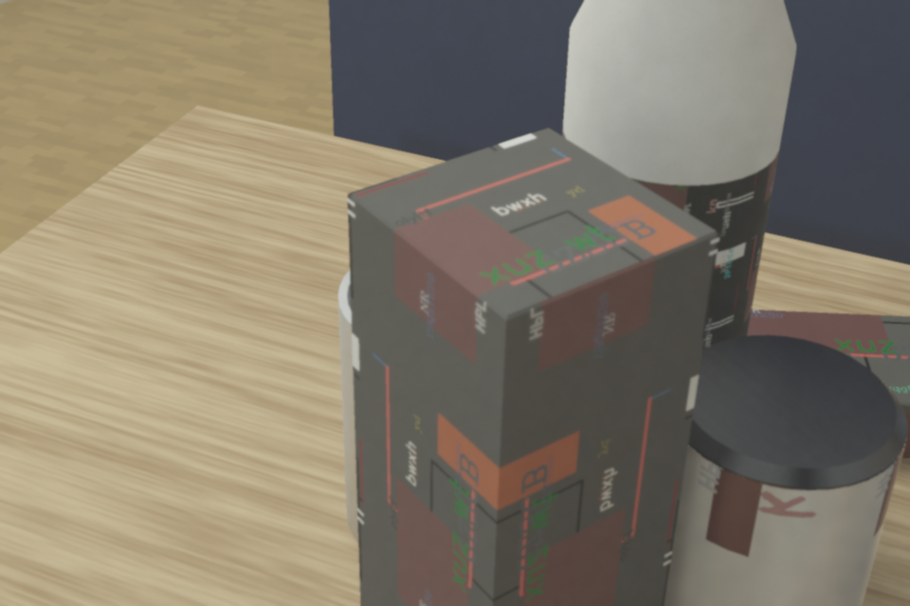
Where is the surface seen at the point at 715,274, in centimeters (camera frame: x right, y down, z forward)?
(9.0, -1.0, 47.1)

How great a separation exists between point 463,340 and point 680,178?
5.49 inches

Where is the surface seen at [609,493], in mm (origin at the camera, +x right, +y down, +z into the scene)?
(44, 54, 381)

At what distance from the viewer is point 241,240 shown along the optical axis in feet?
2.286

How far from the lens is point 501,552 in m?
0.363

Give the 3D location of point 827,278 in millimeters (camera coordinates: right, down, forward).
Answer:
(186, -12, 676)

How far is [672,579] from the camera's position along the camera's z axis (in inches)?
17.26

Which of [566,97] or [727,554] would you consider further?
[566,97]

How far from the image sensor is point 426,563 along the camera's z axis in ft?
1.315

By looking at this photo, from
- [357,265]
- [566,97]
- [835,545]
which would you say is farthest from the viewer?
[566,97]

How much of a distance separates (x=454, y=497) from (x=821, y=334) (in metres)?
0.271

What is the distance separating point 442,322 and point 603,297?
0.041 metres

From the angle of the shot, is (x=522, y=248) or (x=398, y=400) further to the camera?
(x=398, y=400)

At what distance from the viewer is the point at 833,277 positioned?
67.7 centimetres

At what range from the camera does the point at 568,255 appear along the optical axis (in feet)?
1.118

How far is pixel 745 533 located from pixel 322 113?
2253 millimetres

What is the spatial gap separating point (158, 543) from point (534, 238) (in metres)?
0.242

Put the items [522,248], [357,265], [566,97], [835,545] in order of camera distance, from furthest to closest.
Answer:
[566,97] > [835,545] > [357,265] > [522,248]

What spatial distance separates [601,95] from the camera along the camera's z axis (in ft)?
1.456

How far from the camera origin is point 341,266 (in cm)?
67.8

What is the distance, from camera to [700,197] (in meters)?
0.451

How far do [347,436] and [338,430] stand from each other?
0.255 ft

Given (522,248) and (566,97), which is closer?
(522,248)
